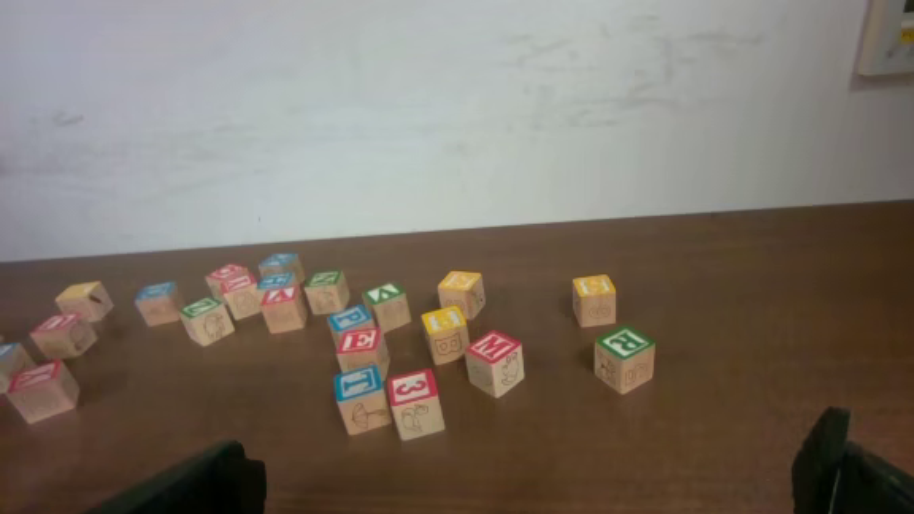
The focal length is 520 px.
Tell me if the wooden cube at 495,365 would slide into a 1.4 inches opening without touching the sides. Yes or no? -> No
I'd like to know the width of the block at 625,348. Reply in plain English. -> To fit around the block at 625,348, the fingers should spread 1.8 inches.
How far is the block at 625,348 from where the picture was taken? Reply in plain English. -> Looking through the camera, the block at 625,348 is about 13.8 inches away.
